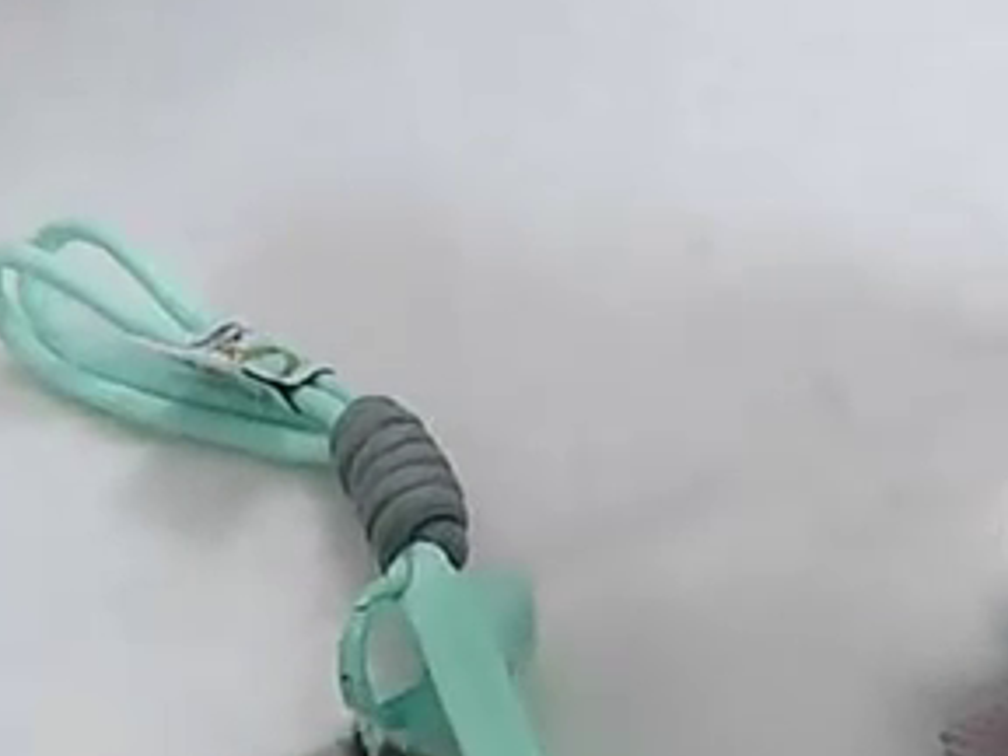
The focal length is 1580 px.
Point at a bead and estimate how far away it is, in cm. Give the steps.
Position in the image: (397, 470)
Edge pixels: (353, 504), (449, 462)
Span in pixels = sqrt((449 - 353)^2 + (504 - 462)^2) = 105 px
Real span ≈ 1.8 cm
Distance = focal length * real span / span in pixels = 1580 * 1.8 / 105 = 27.1 cm
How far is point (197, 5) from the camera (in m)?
0.413
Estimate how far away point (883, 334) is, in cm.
28.1
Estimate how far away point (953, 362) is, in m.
0.273
